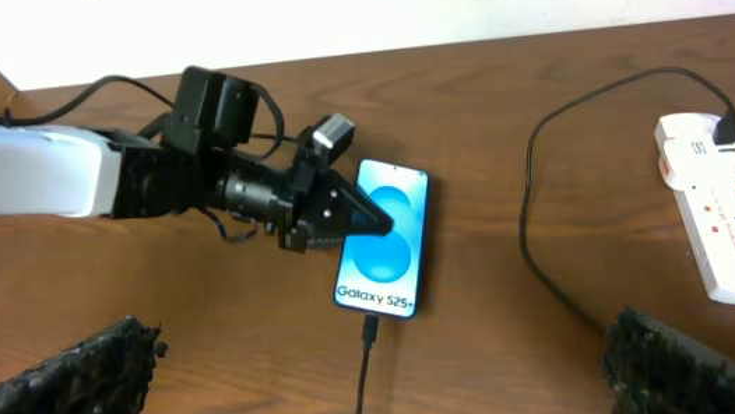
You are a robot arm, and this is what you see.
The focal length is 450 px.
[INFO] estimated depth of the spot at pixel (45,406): 6.6 cm
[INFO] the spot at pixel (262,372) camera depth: 45.0 cm
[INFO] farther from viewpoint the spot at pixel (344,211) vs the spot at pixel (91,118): the spot at pixel (91,118)
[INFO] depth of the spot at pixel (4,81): 92.0 cm
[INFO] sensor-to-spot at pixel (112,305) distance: 55.2 cm
